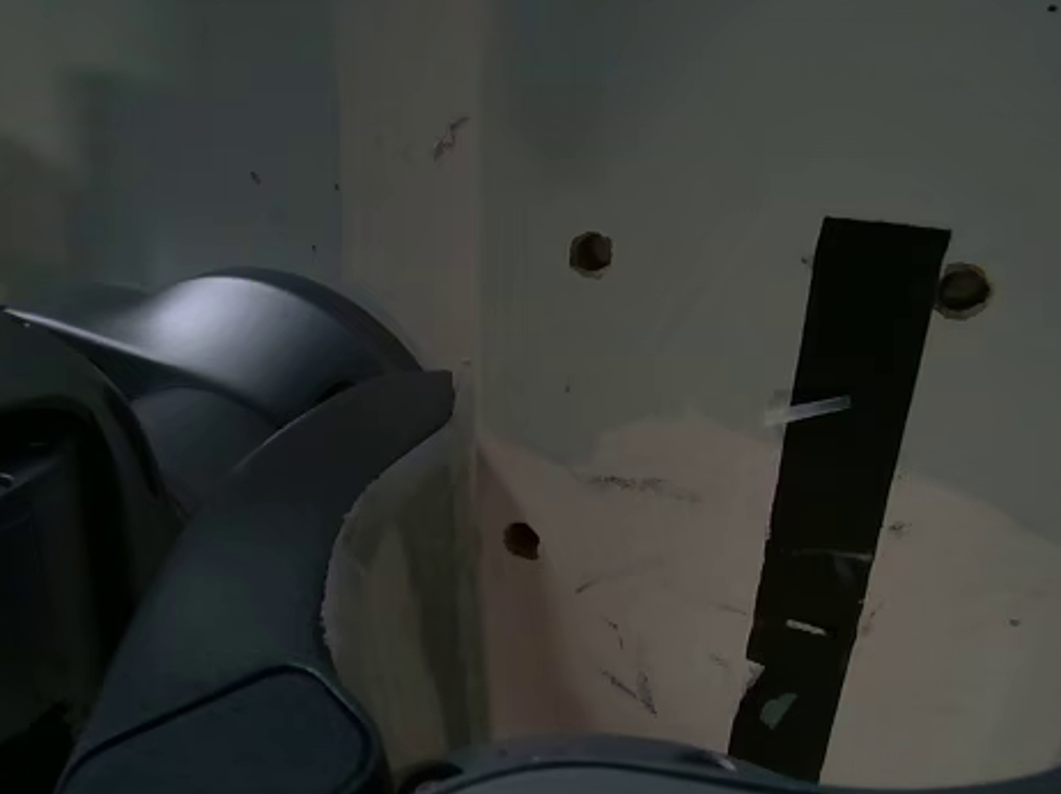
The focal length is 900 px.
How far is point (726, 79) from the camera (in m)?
0.156
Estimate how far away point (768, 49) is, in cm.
15.1
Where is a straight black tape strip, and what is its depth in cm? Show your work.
Position in the image: (871, 294)
Endpoints: (779, 482), (886, 507)
Size in the image = sqrt((886 - 779)^2 + (507 - 482)^2) = 110 px
Real size: about 2.0 cm
Depth = focal length * real size / size in the image = 900 * 2.0 / 110 = 16.4 cm
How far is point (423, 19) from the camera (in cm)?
17.3
